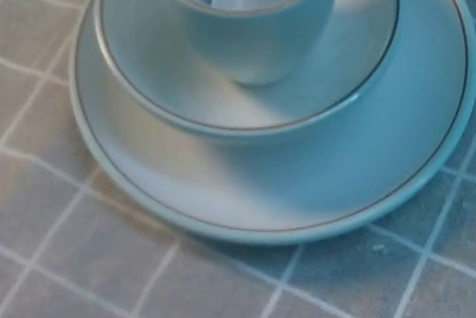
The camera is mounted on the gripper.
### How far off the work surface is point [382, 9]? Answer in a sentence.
It's 0.047 meters up.

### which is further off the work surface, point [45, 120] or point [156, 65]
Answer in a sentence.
Point [156, 65] is higher.

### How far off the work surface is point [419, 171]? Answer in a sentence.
It's 0.018 meters up.

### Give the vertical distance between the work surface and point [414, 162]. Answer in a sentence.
It's 0.016 meters up.

